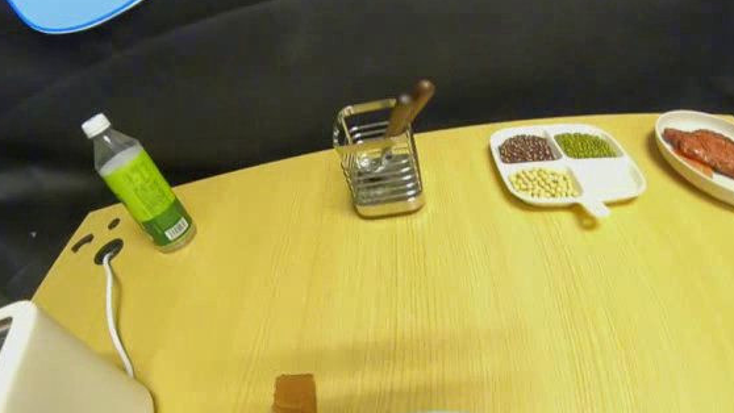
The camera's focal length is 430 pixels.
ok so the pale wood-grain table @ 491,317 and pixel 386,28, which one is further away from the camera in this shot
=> pixel 386,28
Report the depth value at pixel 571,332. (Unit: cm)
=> about 29.8 centimeters
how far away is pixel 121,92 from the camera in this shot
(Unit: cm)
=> about 59.5 centimeters
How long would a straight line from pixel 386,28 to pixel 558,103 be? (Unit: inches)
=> about 11.3 inches
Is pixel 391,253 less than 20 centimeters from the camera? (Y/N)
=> N
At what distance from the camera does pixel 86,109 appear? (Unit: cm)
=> about 60.4 centimeters
